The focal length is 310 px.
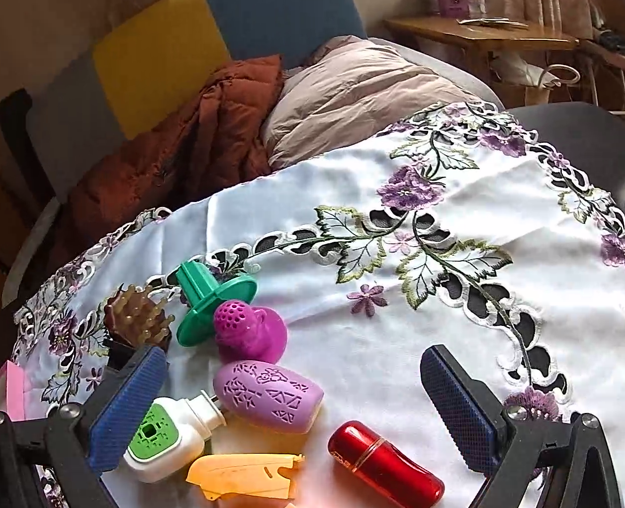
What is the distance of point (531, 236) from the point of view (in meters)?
0.210

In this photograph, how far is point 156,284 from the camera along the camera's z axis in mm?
290

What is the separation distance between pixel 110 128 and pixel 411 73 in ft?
2.655

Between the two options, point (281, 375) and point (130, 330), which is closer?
point (281, 375)

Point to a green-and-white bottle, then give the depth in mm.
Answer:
(166, 436), 146 mm

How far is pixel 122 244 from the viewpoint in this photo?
363 millimetres

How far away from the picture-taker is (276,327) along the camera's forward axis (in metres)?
0.222

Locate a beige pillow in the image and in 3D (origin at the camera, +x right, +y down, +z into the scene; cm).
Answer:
(355, 92), at (7.2, -26.0, 44.3)

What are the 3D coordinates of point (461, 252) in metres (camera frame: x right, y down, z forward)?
(0.119, -0.002, 0.224)

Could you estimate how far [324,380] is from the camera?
192 mm

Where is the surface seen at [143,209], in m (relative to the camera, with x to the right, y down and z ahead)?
(-0.322, -0.087, 0.517)

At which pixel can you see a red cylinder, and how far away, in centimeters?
[385, 460], 12.9 centimeters

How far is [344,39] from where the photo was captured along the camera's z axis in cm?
65.0

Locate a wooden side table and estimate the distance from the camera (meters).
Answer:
(479, 38), 0.527 meters

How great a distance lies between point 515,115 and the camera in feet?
1.052

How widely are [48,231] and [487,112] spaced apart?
117.9 cm

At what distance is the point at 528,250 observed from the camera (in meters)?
0.204

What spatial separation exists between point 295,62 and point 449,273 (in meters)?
0.732

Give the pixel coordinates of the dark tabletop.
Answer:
(593, 142)

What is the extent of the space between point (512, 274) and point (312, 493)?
205mm

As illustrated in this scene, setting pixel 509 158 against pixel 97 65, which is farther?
pixel 97 65
